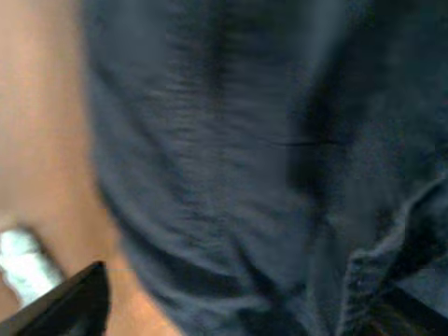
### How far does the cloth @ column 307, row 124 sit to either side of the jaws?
Right: 0.044 m.

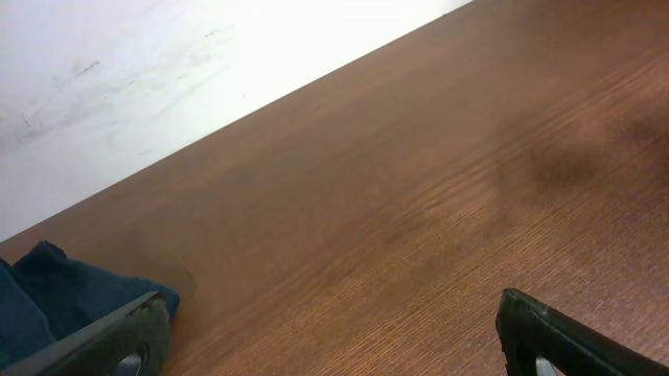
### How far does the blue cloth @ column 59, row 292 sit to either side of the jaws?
Left: 0.250 m.

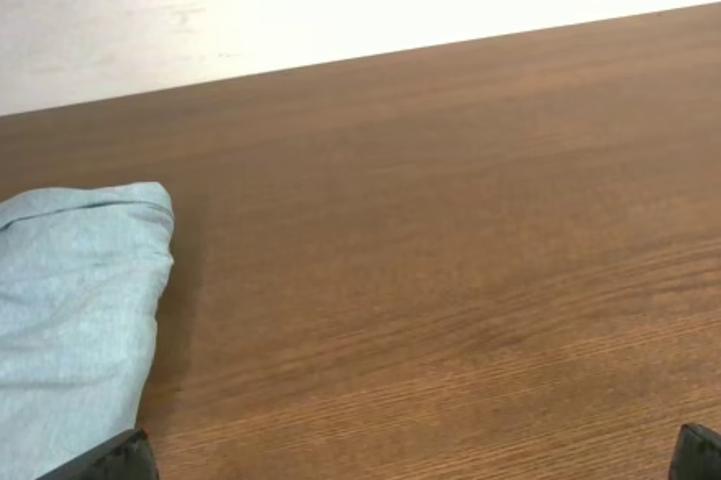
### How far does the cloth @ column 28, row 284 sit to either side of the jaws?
Left: 0.224 m.

